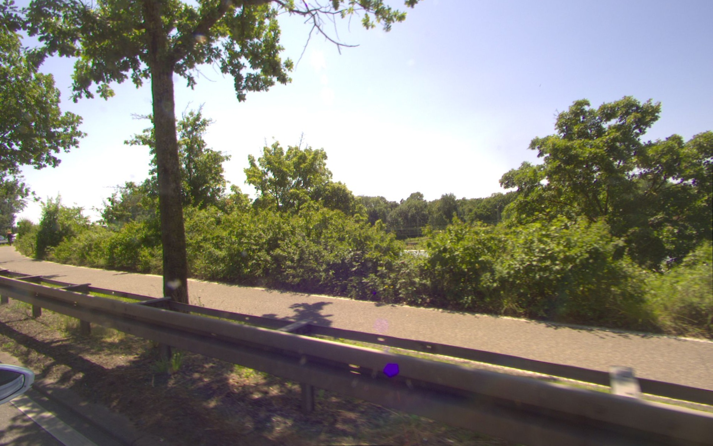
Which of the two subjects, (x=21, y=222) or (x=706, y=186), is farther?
(x=21, y=222)

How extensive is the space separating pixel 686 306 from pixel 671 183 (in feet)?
24.8

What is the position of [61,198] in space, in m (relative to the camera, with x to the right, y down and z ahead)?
(-16.28, -1.67, 20.08)

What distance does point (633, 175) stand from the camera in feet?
34.1

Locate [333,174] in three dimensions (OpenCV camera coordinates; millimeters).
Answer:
(-784, -1787, 12299)

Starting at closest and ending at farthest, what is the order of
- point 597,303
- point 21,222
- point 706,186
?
point 597,303
point 706,186
point 21,222

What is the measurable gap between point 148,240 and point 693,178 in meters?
15.1

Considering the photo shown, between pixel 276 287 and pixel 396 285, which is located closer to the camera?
pixel 396 285

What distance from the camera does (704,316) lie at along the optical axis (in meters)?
4.31

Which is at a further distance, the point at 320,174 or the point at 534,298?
the point at 320,174

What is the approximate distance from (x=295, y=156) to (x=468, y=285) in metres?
8.22

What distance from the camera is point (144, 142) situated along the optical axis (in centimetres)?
1426

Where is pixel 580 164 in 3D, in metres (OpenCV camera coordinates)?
(5.54, -1.55, 9.01)

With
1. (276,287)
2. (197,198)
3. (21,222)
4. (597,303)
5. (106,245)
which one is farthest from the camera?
(21,222)

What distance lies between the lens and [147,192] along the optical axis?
1444cm

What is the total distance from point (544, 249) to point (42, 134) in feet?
51.5

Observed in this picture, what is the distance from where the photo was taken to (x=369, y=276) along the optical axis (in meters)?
6.80

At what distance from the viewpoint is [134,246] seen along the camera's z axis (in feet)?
40.5

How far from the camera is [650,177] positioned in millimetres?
8809

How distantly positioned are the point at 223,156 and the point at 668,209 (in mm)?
15294

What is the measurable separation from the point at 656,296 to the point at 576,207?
21.6 feet

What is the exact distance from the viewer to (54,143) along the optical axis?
12.7m

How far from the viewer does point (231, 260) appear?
957 centimetres
